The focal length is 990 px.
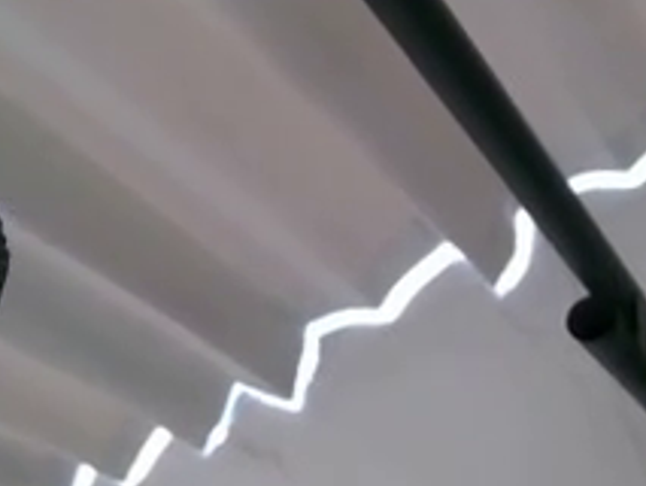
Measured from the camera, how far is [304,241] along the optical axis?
1.349m

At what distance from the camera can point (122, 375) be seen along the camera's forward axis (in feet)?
4.696

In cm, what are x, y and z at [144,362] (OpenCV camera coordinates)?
(-26.4, 17.8, 143.4)

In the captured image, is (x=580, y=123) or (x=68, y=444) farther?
(x=68, y=444)

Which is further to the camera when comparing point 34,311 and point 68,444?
point 68,444

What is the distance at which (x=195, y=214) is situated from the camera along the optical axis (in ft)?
4.174

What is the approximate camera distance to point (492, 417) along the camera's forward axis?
1290 millimetres

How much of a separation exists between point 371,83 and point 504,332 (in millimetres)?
416

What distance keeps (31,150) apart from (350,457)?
61.7 cm

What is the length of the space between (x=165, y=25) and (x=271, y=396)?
676 millimetres

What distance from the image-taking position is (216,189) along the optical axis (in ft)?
4.081

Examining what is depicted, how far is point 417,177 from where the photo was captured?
1.246 m

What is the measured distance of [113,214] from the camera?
4.042 ft

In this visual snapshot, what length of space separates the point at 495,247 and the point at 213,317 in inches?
16.19

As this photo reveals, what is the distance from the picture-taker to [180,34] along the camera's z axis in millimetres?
1053

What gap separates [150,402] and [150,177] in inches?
16.85

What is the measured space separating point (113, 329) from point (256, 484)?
0.326 meters

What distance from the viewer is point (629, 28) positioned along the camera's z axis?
1155mm

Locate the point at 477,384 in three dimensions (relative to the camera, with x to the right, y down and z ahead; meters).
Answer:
(0.210, 0.193, 1.328)

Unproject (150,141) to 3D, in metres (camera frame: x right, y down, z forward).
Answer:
(-0.206, -0.121, 1.166)
